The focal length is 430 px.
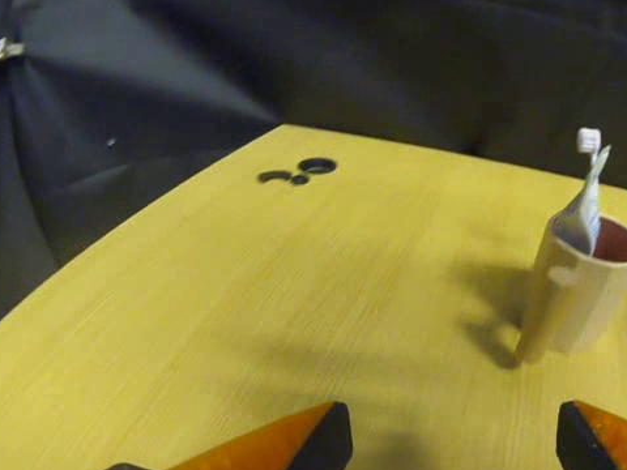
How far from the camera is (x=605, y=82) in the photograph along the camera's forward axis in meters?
0.388

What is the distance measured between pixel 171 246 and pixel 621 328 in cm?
42.0

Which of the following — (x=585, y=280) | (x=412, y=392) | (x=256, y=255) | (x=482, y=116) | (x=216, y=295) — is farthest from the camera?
(x=482, y=116)

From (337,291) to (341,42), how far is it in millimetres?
387

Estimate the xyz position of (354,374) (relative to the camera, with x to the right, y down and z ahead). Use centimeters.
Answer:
(2.3, 10.5, 26.7)

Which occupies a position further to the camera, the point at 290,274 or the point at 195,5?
the point at 195,5

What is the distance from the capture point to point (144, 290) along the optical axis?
34.7 cm

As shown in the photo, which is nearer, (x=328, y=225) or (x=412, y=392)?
(x=412, y=392)

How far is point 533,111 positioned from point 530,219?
0.178m

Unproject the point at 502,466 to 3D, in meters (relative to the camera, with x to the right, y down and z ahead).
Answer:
(0.096, 0.158, 0.193)

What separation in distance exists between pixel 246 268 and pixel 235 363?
0.111 m

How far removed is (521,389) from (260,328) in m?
0.193

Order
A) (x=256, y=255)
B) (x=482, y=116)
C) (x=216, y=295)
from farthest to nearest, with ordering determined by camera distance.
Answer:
(x=482, y=116)
(x=256, y=255)
(x=216, y=295)

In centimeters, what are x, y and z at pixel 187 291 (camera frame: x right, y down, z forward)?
(-11.0, 5.3, 34.4)

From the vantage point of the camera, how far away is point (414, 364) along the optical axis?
0.884ft

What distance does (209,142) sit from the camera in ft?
2.206

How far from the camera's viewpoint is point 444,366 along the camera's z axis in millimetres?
265

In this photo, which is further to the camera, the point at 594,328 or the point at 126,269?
the point at 126,269

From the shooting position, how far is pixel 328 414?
0.141 meters

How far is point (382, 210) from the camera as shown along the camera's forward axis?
445 millimetres

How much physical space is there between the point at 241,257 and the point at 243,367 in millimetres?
132

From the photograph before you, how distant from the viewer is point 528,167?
0.531 m

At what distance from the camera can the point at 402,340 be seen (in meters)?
0.291
